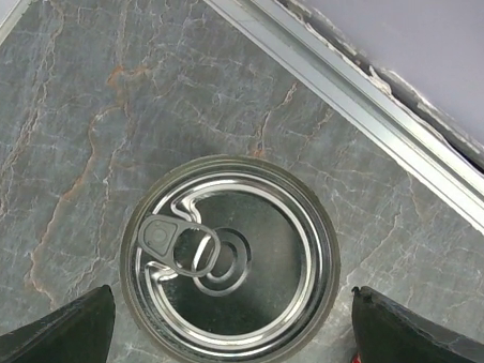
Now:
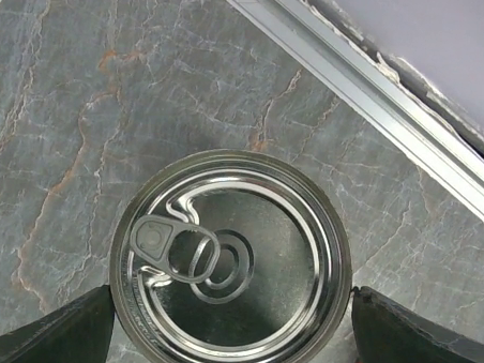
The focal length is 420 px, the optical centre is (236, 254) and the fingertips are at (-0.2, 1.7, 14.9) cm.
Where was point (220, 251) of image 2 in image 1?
[221, 248]
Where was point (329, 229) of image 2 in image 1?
[320, 228]
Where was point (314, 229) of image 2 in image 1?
[306, 228]
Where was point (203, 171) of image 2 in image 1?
[205, 175]
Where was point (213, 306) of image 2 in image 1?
[214, 298]
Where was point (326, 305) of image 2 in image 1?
[317, 297]
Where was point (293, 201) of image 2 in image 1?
[287, 202]
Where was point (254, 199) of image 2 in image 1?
[251, 200]
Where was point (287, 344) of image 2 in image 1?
[282, 333]
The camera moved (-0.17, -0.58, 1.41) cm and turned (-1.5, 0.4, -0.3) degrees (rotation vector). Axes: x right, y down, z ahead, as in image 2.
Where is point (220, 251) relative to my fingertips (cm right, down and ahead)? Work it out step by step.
Match in image 1: (221, 248)
Lens distortion: small
Corrected for the turn = (221, 248) rotated by (1.5, -0.4, 0.3) degrees = (218, 237)
Disparity in y = 237 - 251 = -14 px
Pixels from centre = 237 - 254 = -17 px
Depth = (focal length · move down - pixels from centre · move ahead) / disparity = (420 · (-0.58) - (-17) · 1.41) / (-14) = (-243.6 - (-23.97)) / (-14) = -219.63 / (-14) = 15.7 cm
Right of the camera = (x - centre x) · depth / focal length = (220 - 236) · 15.7 / 420 = -0.6 cm
Down from the camera = (y - centre y) · depth / focal length = (251 - 254) · 15.7 / 420 = -0.1 cm
From the fingertips = (right, down, depth) - fingertips = (-0.6, -0.1, 15.7) - (-0.2, 1.7, 14.9) = (-0.4, -1.8, 0.8) cm
Between the fingers? no
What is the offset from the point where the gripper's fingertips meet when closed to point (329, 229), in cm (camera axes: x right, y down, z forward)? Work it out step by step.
Match in image 1: (320, 228)
Lens distortion: small
Corrected for the turn = (320, 228) rotated by (1.5, -0.4, 0.3) degrees = (317, 217)
Disparity in x = 317 - 329 = -12 px
Pixels from centre = 317 - 236 = 81 px
Depth = (focal length · move right - pixels from centre · move ahead) / disparity = (420 · (-0.17) - 81 · 1.41) / (-12) = (-71.4 - 114.21) / (-12) = -185.61 / (-12) = 15.5 cm
Right of the camera = (x - centre x) · depth / focal length = (329 - 236) · 15.5 / 420 = 3.4 cm
Down from the camera = (y - centre y) · depth / focal length = (229 - 254) · 15.5 / 420 = -0.9 cm
From the fingertips = (right, down, depth) - fingertips = (3.4, -0.9, 15.5) - (-0.2, 1.7, 14.9) = (3.6, -2.6, 0.6) cm
Between the fingers? no
